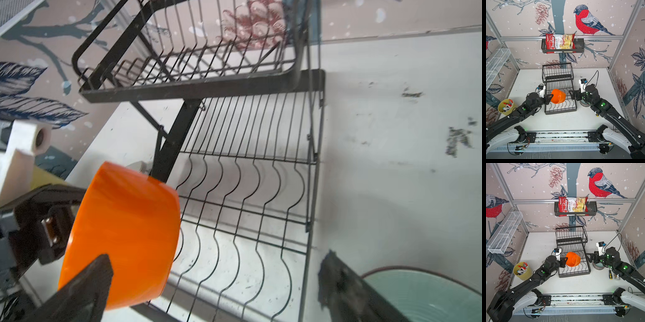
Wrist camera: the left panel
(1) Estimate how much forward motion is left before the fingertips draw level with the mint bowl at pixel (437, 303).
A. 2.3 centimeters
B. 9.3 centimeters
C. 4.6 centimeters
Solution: A
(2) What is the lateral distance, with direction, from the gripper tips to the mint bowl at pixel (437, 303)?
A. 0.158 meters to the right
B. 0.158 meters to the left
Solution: A
